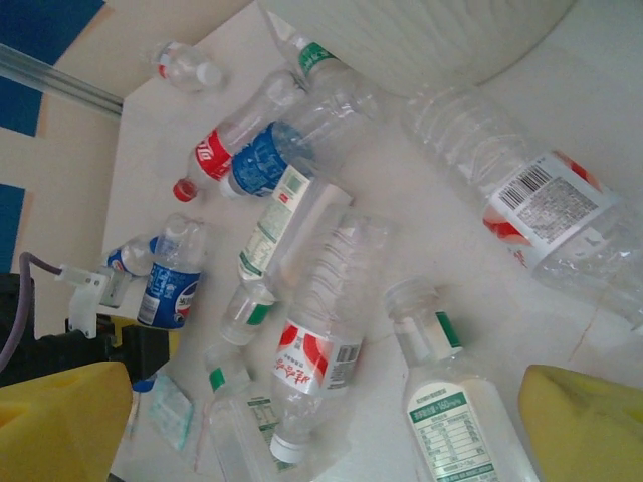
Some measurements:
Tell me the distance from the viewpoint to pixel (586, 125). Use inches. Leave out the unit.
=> 10.7
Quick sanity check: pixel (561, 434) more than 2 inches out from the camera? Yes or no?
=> yes
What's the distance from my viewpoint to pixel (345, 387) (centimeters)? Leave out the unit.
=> 33.6
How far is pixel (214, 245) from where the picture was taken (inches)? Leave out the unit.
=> 20.9
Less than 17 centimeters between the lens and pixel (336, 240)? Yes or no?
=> no
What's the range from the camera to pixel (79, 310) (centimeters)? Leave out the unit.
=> 43.2
